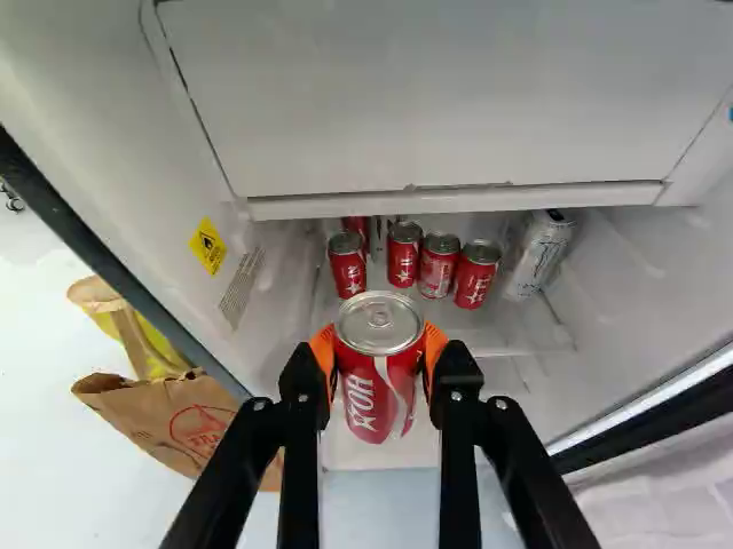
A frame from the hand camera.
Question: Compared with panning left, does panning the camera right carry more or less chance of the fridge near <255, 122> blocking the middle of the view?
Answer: less

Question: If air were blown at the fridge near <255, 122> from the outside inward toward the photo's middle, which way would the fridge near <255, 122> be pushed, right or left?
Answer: right

